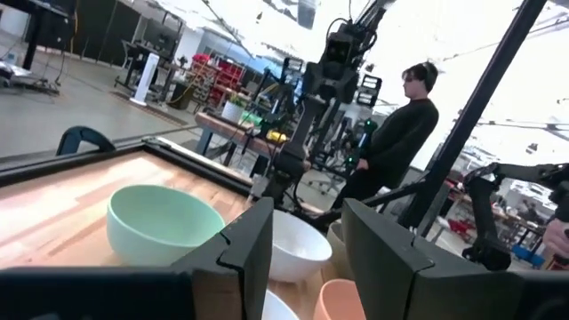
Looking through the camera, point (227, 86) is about 5.16 m away.
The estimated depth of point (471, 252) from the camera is 0.79 m.
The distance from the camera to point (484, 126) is 4.24 m.
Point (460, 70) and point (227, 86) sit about 3.74 m from each other.
